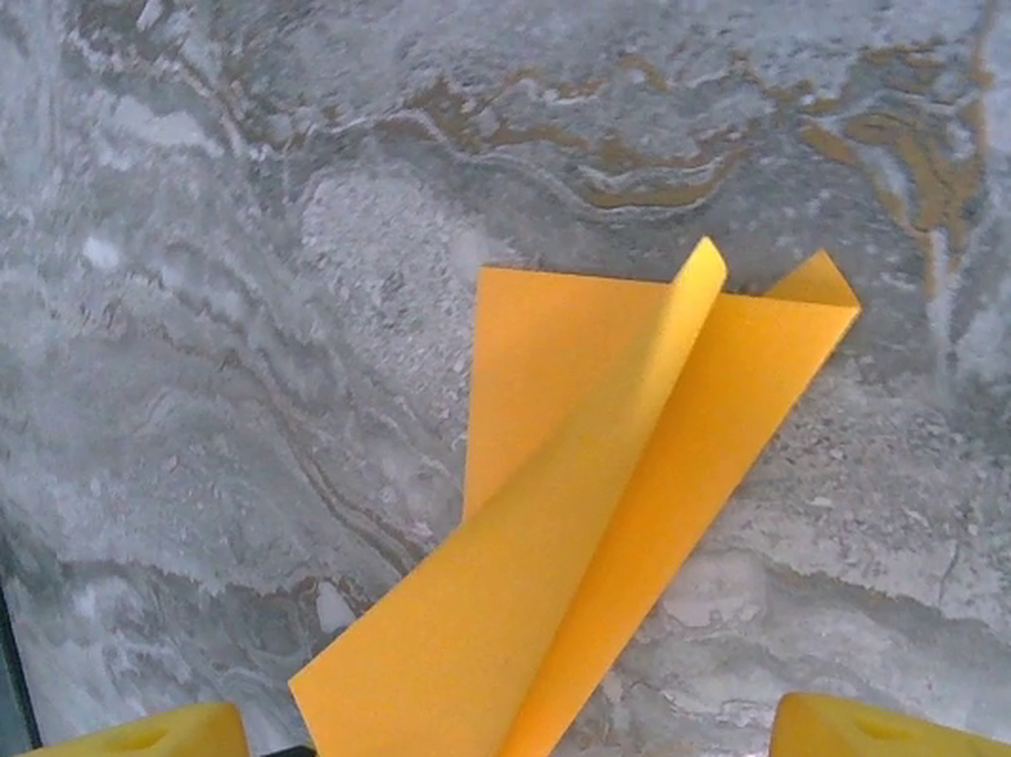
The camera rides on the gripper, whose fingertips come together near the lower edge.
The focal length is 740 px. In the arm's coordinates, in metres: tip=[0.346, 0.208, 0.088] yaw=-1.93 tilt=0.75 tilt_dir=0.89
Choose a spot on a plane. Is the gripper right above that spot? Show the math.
Plane: pixel (595, 511)
Where the gripper would land: (747, 571)
Error right in the picture ≈ -0.023 m
Error up in the picture ≈ 0.013 m
Picture right, in the arm's axes = (cos(yaw), sin(yaw)) = (cos(-1.93), sin(-1.93)) = (-0.352, -0.936)
Picture up, in the arm's axes = (-sin(yaw), cos(yaw)) = (0.936, -0.352)
Move = error right · picture right + error up · picture up = -0.023 · (-0.352, -0.936) + 0.013 · (0.936, -0.352) = (0.020, 0.017) m
Goal = tip + move = (0.346, 0.208) + (0.020, 0.017) = (0.366, 0.225) m
Distance to move = √(0.020² + 0.017²) = 0.026 m
Lined up (within 0.02 m)? 0.026 ≥ 0.02, so no
